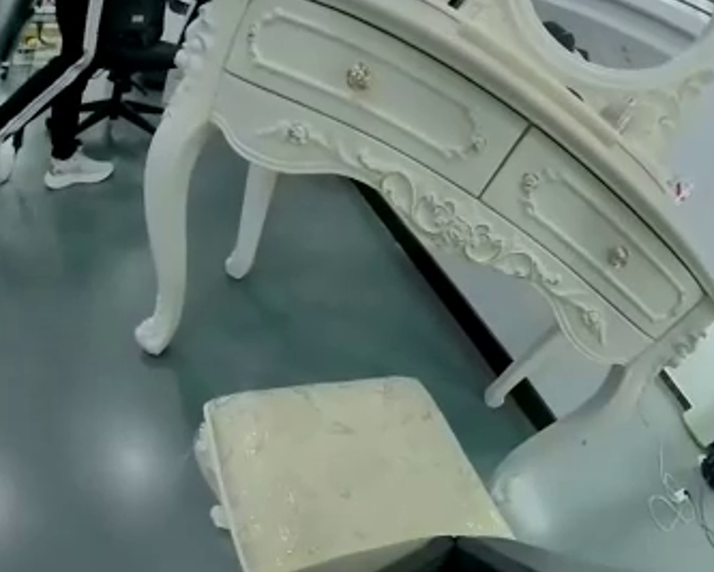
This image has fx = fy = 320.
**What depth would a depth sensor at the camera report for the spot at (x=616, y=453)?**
~115.1 cm

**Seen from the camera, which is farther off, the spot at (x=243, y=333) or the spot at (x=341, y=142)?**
the spot at (x=243, y=333)

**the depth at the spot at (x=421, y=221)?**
~46.3 cm

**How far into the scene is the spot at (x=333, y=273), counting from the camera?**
~128.8 cm

